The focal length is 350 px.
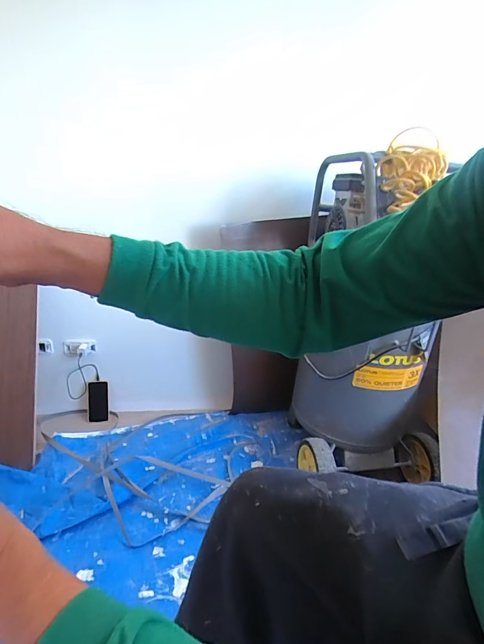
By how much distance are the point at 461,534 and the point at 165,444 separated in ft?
3.344

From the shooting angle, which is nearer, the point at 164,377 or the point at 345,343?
the point at 345,343

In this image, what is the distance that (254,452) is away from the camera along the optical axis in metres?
1.274

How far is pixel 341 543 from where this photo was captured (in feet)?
1.356

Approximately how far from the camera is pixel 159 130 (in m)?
0.764

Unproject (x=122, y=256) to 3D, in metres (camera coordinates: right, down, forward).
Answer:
(-0.095, -0.052, 0.280)

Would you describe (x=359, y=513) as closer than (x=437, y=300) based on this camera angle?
No

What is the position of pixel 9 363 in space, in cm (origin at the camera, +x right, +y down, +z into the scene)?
(-74.2, 13.2, 112.6)

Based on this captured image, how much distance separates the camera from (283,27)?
2.094 feet

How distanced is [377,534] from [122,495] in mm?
828

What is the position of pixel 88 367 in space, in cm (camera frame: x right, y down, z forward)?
(-56.8, 16.8, 131.0)

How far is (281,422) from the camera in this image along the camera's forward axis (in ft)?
4.742

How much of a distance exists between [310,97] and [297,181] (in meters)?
0.269

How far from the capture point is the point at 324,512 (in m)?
0.438

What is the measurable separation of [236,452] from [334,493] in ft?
2.814

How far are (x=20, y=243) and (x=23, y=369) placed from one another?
3.573ft

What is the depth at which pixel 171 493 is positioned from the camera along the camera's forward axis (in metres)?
1.080

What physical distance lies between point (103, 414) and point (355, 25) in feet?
4.659

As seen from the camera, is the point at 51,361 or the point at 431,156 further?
the point at 51,361

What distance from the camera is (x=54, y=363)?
1310 millimetres

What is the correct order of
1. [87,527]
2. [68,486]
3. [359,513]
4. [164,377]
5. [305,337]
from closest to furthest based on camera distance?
[305,337], [359,513], [87,527], [68,486], [164,377]

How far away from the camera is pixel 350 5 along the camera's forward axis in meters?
0.769

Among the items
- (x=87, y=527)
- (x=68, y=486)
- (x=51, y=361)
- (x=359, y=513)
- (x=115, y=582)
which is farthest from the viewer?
(x=51, y=361)
